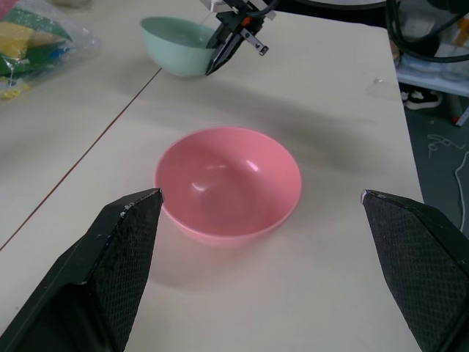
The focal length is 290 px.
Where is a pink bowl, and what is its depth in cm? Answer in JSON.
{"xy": [228, 183], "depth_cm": 29.3}
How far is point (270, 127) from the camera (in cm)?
36.3
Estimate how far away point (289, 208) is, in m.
0.241
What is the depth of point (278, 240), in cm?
25.7
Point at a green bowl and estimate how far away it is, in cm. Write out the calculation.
Position in the image: (175, 45)
Edge pixels: (144, 37), (212, 56)
Apparent size = √((212 − 144)² + (56 − 37)²) = 71 px
Actual size ≈ 9.4 cm
Distance from the camera = focal length × actual size / apparent size = 290 × 9.4 / 71 = 38.4 cm
